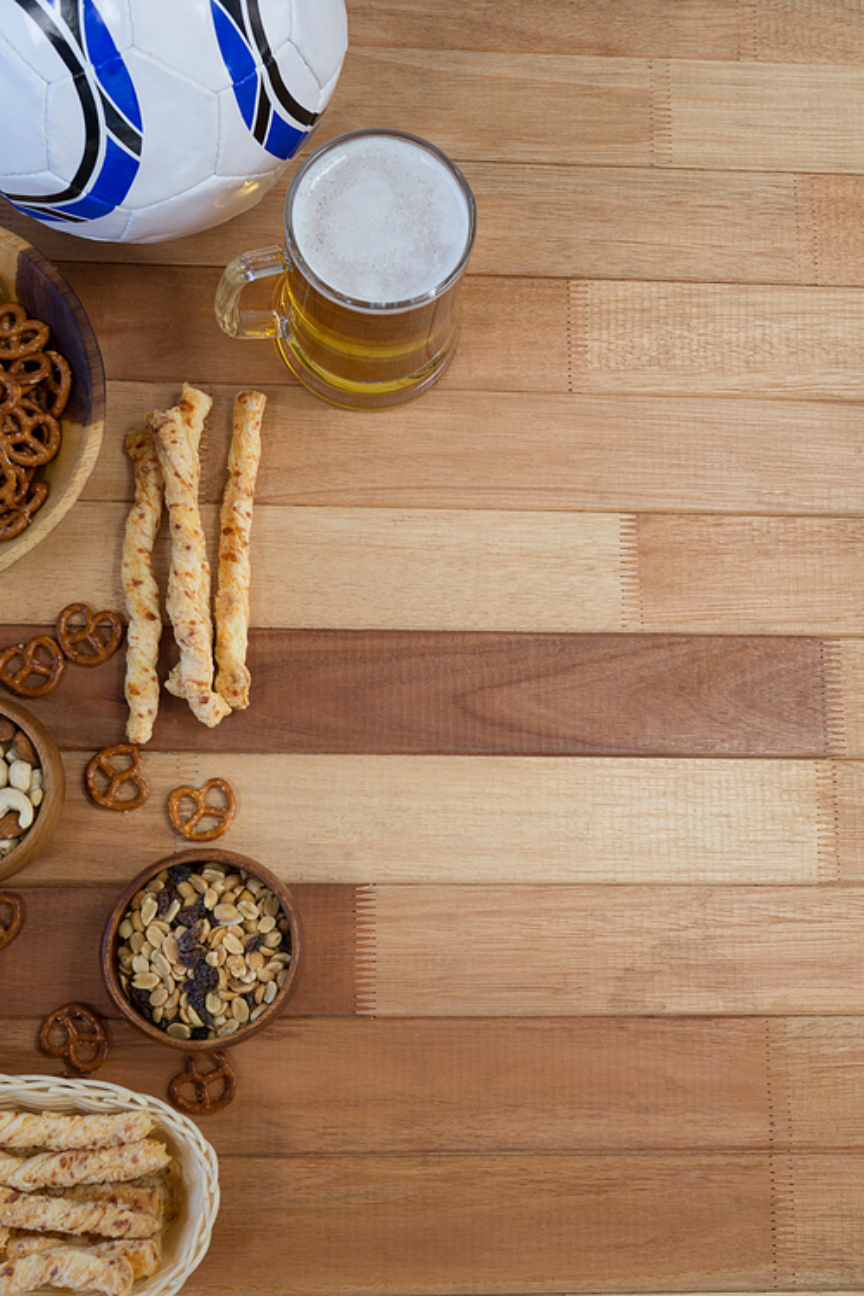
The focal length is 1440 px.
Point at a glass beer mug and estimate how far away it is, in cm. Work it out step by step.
Pixel: (362, 268)
Endpoints: (317, 393), (410, 137)
Span in pixels = sqrt((410 - 317)**2 + (393 - 137)**2) = 272 px
Real span ~ 14.8 cm
Depth = focal length * real span / span in pixels = 1440 * 14.8 / 272 = 78.4 cm
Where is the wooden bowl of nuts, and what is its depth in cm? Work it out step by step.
Pixel: (203, 949)
Endpoints: (137, 1029), (266, 870)
Span in pixels = sqrt((266 - 137)**2 + (1029 - 870)**2) = 205 px
Real span ~ 11.3 cm
Depth = focal length * real span / span in pixels = 1440 * 11.3 / 205 = 79.4 cm
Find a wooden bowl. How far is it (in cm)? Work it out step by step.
Pixel: (116, 940)
Endpoints: (135, 1029), (263, 868)
Span in pixels = sqrt((263 - 135)**2 + (1029 - 868)**2) = 206 px
Real span ~ 11.2 cm
Depth = focal length * real span / span in pixels = 1440 * 11.2 / 206 = 78.3 cm
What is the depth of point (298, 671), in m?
0.854
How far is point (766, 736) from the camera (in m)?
0.872
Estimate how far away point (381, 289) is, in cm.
76.8
